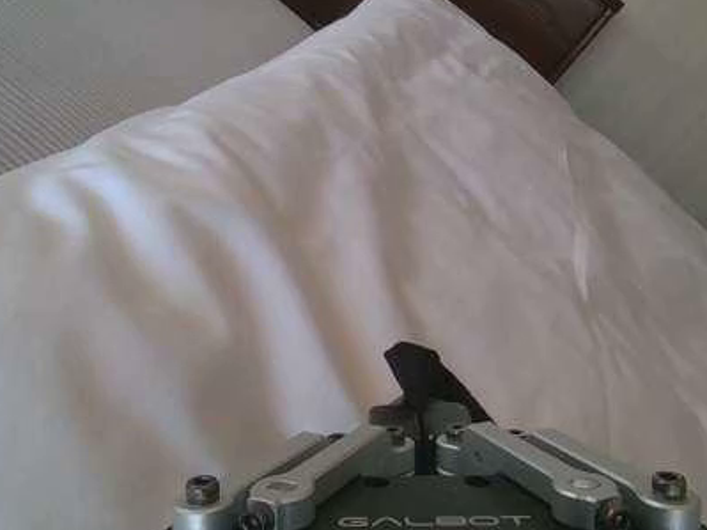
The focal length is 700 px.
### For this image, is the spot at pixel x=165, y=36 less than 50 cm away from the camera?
No

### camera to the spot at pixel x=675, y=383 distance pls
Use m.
0.531 m

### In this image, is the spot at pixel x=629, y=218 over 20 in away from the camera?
Yes

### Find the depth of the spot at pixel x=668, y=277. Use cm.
78.2 cm

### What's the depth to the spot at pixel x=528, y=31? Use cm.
276.9 cm

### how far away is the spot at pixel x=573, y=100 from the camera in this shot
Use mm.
3278 mm

